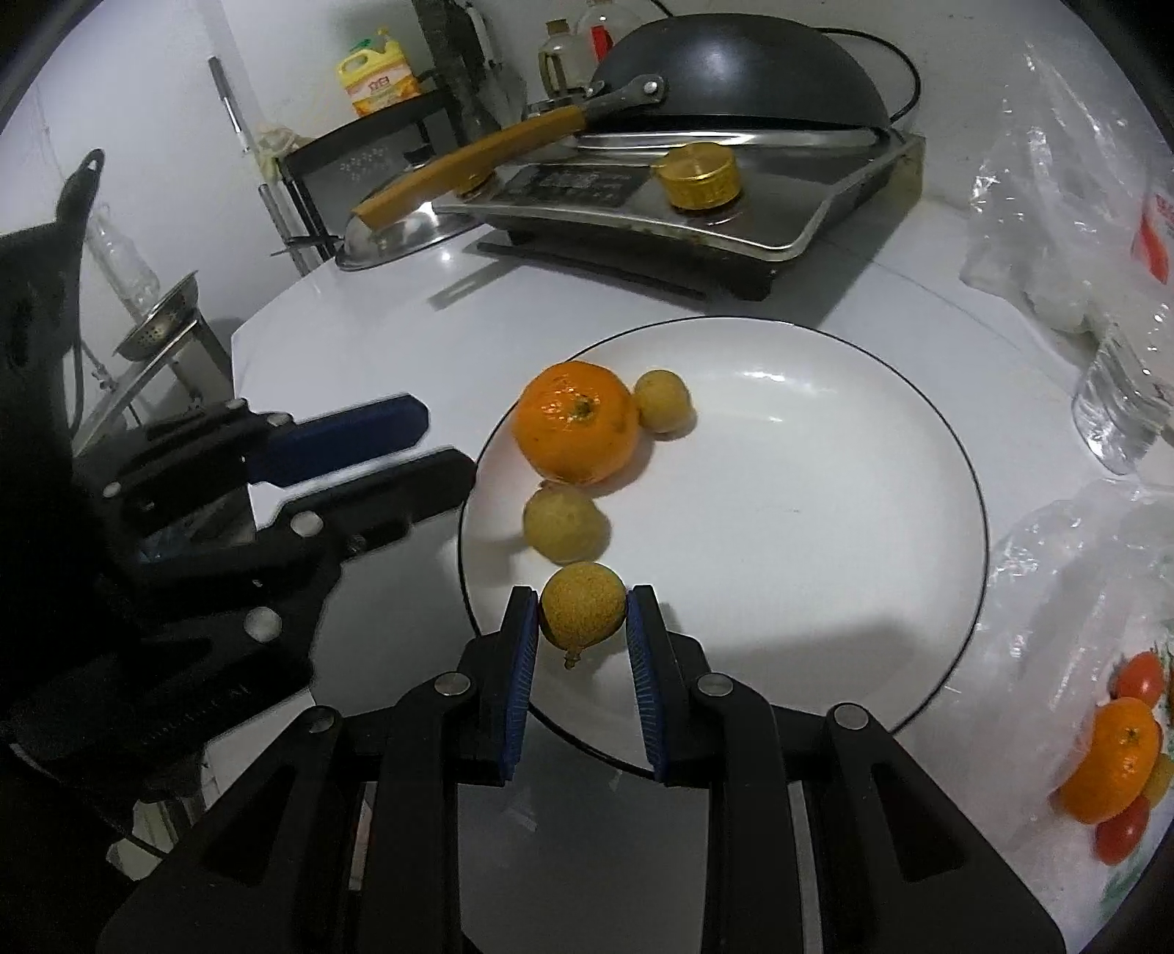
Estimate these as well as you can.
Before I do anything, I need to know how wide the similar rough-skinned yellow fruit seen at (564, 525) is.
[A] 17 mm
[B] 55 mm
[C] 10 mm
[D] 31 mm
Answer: [D] 31 mm
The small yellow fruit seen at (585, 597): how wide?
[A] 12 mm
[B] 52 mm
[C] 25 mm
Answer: [C] 25 mm
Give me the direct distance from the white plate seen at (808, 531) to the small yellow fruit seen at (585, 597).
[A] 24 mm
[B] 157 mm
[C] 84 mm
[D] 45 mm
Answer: [C] 84 mm
